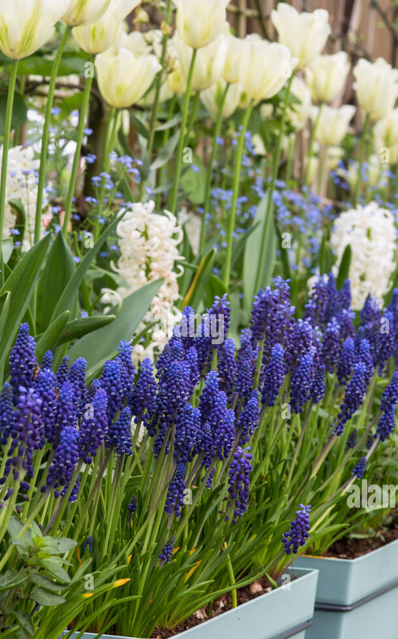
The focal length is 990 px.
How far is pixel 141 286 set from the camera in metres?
1.81

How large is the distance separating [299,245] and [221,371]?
162 cm

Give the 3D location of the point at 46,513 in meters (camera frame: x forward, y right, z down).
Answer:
(1.24, -0.19, 0.24)

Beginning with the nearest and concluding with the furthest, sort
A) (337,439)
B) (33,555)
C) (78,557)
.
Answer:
(33,555), (78,557), (337,439)

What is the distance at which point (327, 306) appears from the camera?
2.04 m

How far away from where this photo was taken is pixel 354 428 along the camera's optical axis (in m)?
1.82

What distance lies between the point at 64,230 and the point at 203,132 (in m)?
1.44

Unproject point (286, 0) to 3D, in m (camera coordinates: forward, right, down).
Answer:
(3.72, 0.33, -1.18)

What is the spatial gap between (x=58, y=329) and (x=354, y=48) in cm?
377

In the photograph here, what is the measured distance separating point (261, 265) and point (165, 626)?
1.20 meters

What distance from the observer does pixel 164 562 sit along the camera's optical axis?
1.30m

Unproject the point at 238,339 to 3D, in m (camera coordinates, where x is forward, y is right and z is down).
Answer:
(2.21, 0.09, 0.04)

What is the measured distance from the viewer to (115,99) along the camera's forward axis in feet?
6.68

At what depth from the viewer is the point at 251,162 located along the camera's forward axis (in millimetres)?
3499

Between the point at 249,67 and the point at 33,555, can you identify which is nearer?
the point at 33,555

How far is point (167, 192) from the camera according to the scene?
2912 millimetres

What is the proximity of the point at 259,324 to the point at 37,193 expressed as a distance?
47 cm

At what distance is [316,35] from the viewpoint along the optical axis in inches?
97.9

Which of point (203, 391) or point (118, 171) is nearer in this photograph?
point (203, 391)

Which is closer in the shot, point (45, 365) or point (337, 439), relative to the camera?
point (45, 365)

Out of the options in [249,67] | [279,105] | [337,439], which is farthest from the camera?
[279,105]

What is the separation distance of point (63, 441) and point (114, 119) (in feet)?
3.88

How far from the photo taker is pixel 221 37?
7.20 ft
